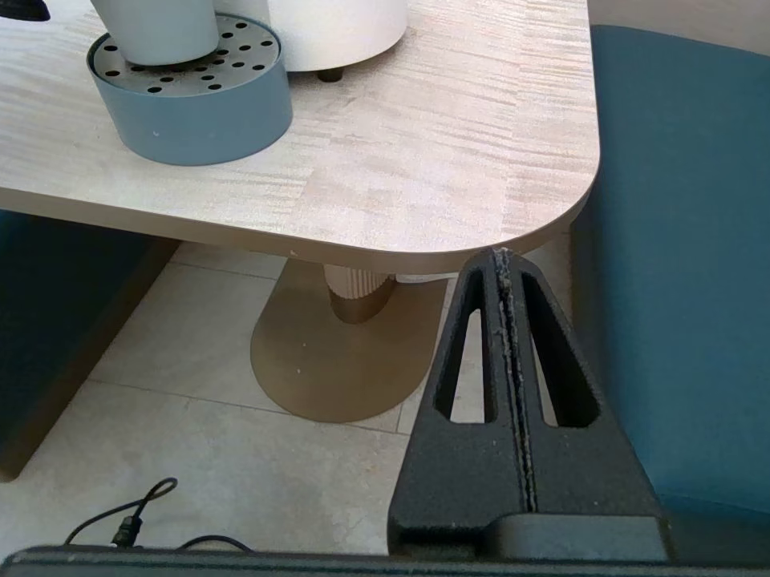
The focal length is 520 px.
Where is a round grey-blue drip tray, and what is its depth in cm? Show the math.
Pixel: (200, 110)
Endpoints: (107, 108), (286, 76)
Apparent size = √((286 - 107)² + (108 - 76)²) = 182 px
Physical size ≈ 11.3 cm
Distance from the camera = focal length × physical size / apparent size = 520 × 11.3 / 182 = 32.3 cm
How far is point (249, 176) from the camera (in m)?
0.350
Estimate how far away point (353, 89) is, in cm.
43.1
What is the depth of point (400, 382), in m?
1.012
